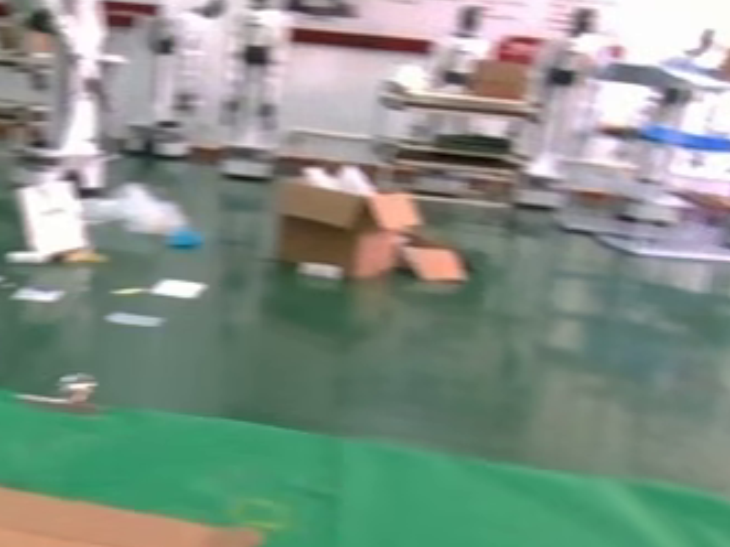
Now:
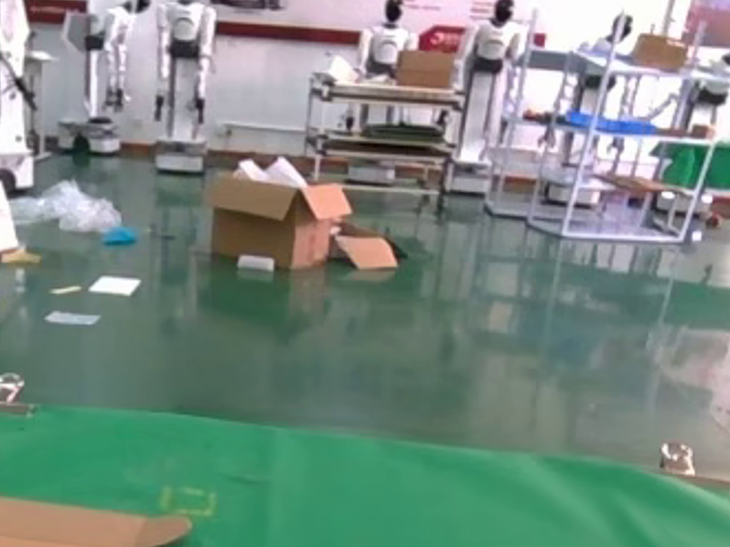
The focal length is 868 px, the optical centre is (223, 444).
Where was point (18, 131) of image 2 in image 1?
[88, 132]
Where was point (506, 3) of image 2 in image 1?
[584, 13]
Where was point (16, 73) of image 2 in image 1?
[88, 75]
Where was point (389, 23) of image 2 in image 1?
[463, 32]
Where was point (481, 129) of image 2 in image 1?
[554, 141]
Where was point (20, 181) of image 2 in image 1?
[89, 182]
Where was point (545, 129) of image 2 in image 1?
[622, 143]
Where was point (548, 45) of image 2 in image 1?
[626, 57]
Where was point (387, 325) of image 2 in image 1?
[450, 338]
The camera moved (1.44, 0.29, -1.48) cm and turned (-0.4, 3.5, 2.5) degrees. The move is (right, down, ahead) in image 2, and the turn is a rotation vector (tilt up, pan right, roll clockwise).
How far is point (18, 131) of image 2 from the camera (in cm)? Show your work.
Same point in image 1: (88, 132)
Lens distortion: small
Corrected for the turn = (88, 132) rotated by (0.4, -3.5, -2.5) degrees = (19, 129)
Disparity in y = 129 - 131 = -2 px, too small to triangulate
Estimated depth ≈ 514.4 cm
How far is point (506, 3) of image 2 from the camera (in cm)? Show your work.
Same point in image 1: (584, 13)
Lens distortion: small
Corrected for the turn = (584, 13) rotated by (0.4, -3.5, -2.5) degrees = (506, 1)
Disparity in y = 1 - 3 = -2 px, too small to triangulate
Estimated depth ≈ 519.2 cm
